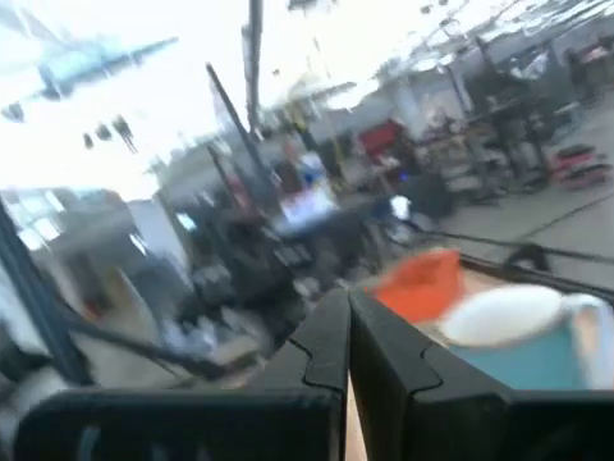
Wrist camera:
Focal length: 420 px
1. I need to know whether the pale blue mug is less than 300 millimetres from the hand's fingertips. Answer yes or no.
yes
